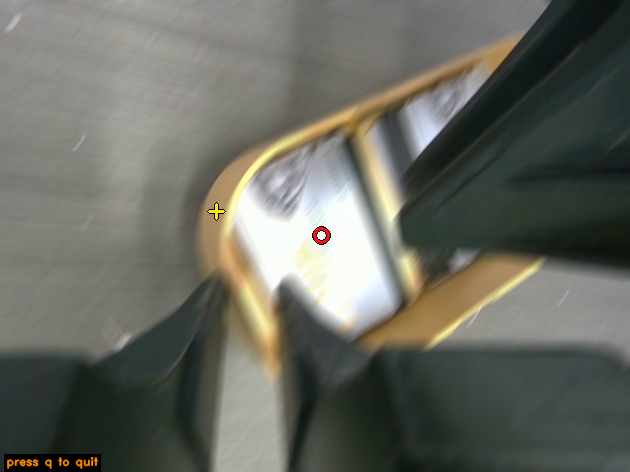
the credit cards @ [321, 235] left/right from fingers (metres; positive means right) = +0.03
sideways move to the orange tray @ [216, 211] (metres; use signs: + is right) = -0.01
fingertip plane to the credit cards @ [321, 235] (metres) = 0.04
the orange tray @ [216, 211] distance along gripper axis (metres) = 0.02
